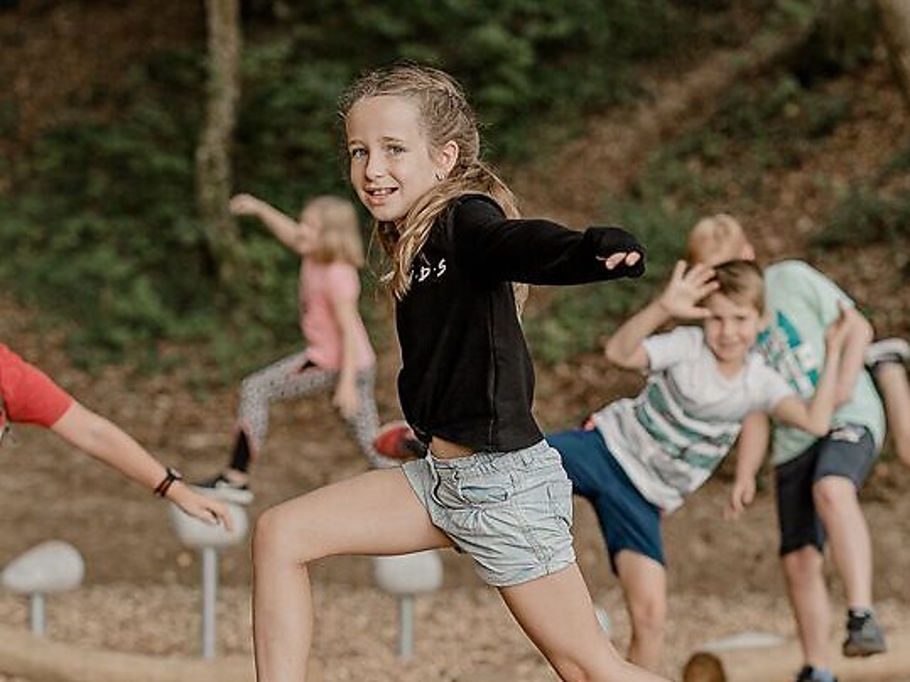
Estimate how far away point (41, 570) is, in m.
8.24
